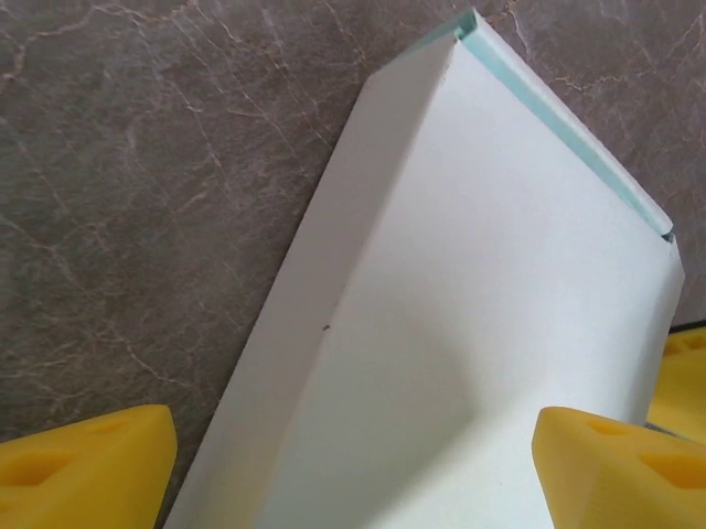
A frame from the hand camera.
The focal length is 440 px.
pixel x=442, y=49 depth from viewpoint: 3.7 inches
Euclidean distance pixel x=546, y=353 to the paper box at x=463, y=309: 1.2 inches
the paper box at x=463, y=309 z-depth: 3.8 inches
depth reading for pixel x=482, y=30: 3.7 inches
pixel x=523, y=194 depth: 4.1 inches
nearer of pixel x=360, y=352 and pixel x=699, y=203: pixel x=360, y=352
